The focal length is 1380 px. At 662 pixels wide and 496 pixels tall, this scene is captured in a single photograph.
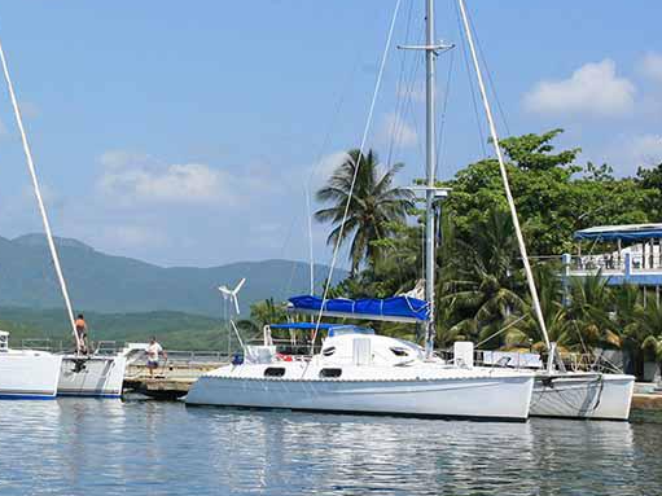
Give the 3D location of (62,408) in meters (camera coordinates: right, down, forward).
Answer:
(-8.50, 5.09, 43.34)

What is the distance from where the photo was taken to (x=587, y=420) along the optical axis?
43800mm

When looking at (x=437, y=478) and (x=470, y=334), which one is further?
(x=470, y=334)

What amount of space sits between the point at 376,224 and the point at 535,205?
35.3ft

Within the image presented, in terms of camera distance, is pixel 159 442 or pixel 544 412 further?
pixel 544 412

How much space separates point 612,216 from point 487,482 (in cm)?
5008

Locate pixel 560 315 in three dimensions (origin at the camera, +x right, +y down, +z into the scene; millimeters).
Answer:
(8619, 2542, 52308)

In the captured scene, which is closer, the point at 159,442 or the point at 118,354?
the point at 159,442

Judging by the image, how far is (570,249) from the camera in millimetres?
67102

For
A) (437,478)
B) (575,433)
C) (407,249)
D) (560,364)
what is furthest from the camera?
(407,249)

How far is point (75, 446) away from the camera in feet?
102

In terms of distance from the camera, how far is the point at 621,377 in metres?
43.5

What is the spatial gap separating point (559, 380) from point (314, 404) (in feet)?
25.4

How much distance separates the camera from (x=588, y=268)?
61.7 m

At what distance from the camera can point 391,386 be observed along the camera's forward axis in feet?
138

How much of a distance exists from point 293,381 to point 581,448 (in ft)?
40.6

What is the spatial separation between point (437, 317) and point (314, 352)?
10892 millimetres

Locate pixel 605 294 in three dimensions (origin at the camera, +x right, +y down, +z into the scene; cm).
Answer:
(1082, 185, 5493)

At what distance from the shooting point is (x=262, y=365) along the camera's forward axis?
44.6 meters

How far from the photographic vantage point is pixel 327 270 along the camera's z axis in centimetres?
5123

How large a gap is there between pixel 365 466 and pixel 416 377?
45.0 ft

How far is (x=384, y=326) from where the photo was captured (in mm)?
58105

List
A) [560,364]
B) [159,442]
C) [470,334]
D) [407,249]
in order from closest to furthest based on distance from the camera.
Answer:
[159,442], [560,364], [470,334], [407,249]
